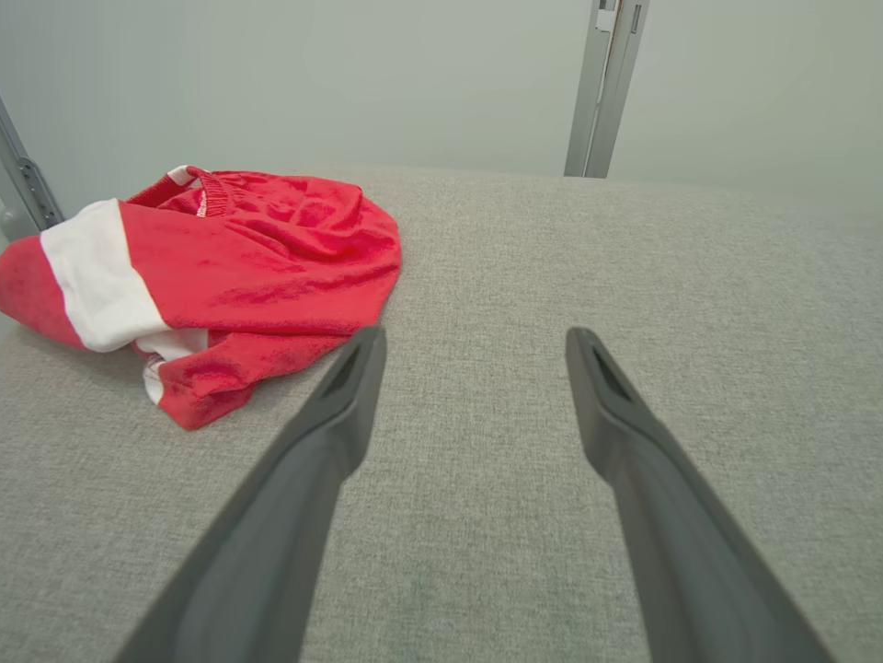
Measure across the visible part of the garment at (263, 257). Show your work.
Physical span ≈ 20.5 cm
Edges: (80, 347), (373, 204)
Span in pixels = √((373 - 80)² + (347 - 204)²) = 326 px
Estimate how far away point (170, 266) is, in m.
0.22
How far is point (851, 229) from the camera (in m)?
0.36
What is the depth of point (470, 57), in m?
0.66
